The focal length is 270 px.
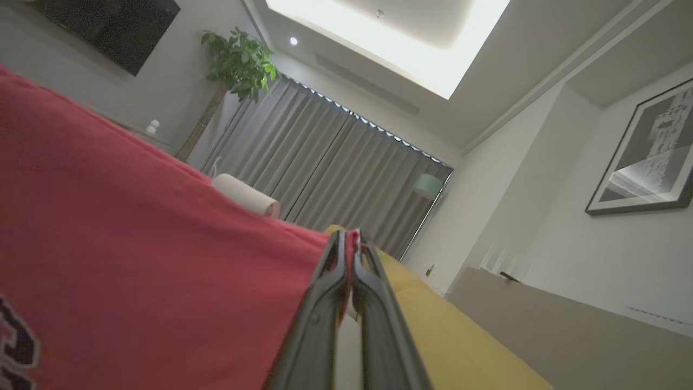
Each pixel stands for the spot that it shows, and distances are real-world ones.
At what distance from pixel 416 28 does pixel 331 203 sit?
201.5 centimetres

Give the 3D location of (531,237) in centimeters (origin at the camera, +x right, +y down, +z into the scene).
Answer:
(101.5, 11.5, 145.5)

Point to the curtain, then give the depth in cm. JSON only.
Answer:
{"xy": [335, 162], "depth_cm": 346.1}

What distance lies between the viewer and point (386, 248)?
330.3cm

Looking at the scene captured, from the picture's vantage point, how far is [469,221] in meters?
1.757

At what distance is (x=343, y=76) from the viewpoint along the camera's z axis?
3419 millimetres

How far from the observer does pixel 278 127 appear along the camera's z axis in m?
3.544

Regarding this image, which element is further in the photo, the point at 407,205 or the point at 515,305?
the point at 407,205

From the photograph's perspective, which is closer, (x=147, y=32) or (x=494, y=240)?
(x=494, y=240)

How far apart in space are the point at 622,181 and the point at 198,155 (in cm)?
379.3

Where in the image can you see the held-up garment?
(135, 244)

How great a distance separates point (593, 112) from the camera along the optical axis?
4.918ft

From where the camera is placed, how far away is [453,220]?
211.0 centimetres

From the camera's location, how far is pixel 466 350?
549 millimetres

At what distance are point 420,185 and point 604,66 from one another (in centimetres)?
175.0

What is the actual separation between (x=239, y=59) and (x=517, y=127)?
2648 millimetres

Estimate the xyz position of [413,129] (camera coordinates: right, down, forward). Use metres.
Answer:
(0.853, -1.118, 3.409)

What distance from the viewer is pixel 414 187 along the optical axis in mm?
2978

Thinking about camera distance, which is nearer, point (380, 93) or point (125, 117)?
point (125, 117)
